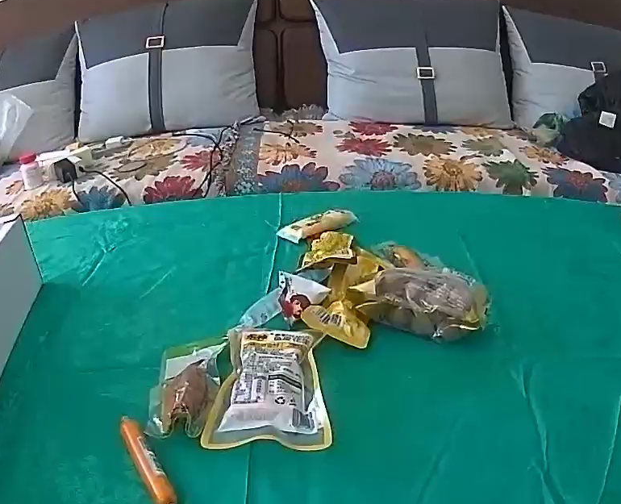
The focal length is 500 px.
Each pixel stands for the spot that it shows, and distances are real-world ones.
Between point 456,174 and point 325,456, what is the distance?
835 millimetres

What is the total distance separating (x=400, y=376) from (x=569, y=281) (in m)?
0.260

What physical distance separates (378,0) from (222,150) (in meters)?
0.687

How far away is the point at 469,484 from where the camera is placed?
31.4 cm

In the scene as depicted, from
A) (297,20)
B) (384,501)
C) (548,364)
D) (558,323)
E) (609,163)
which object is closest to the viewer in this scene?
(384,501)

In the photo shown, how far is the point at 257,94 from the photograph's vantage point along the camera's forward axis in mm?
1532

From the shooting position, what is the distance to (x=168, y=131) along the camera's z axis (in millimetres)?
1427

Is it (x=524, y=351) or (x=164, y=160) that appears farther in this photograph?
(x=164, y=160)

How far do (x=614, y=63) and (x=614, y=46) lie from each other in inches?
2.85

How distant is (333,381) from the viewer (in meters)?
0.426

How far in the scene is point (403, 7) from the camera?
4.586 feet

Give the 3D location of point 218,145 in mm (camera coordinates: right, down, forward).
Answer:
(-249, -300, 1337)

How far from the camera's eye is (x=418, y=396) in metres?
0.399

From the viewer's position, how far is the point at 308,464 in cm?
34.8

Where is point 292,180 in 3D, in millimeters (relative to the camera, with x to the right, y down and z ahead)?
(-40, -161, 1098)

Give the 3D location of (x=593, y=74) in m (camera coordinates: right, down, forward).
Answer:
(0.881, -0.625, 1.343)

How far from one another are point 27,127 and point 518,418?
1.609 meters

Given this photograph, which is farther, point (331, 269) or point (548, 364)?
point (331, 269)

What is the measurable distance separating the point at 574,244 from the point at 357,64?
98.8 cm

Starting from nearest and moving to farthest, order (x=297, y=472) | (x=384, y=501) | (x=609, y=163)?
(x=384, y=501) → (x=297, y=472) → (x=609, y=163)

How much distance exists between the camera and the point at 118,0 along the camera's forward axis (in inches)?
56.86

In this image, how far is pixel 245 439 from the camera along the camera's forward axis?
366 millimetres

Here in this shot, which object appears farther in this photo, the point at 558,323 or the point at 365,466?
the point at 558,323
